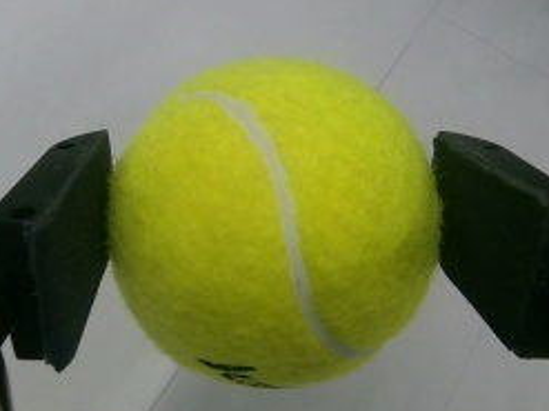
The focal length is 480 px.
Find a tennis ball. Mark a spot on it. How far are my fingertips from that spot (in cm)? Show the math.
Where the fingertips would meet: pixel (261, 186), depth ~ 10.8 cm
Tennis ball: pixel (274, 203), depth ~ 6.3 cm
Ahead = object depth - fingertip depth = 6.3 - 10.8 = -4.5 cm
Right of the fingertips ~ 0.0 cm
Down from the fingertips ~ 0.4 cm
Straight-line distance = sqrt(ahead**2 + right**2 + down**2) = sqrt((-4.5)**2 + 0.0**2 + 0.4**2) = 4.5 cm
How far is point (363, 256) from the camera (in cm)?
6.7
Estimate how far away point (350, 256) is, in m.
0.07
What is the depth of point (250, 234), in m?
0.06
